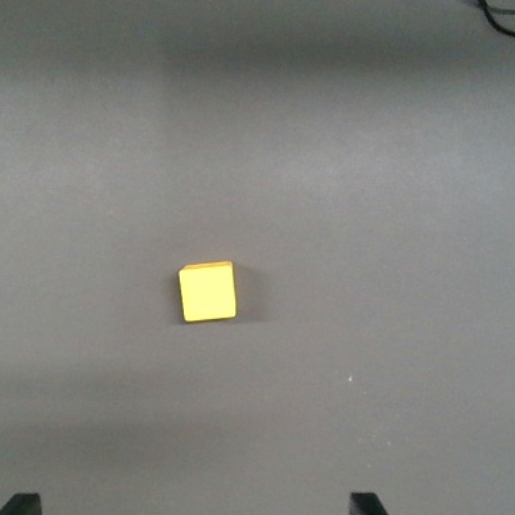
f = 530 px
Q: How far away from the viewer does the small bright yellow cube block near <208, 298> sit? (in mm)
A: About 507 mm.
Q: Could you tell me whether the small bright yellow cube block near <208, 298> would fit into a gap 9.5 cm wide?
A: Yep.
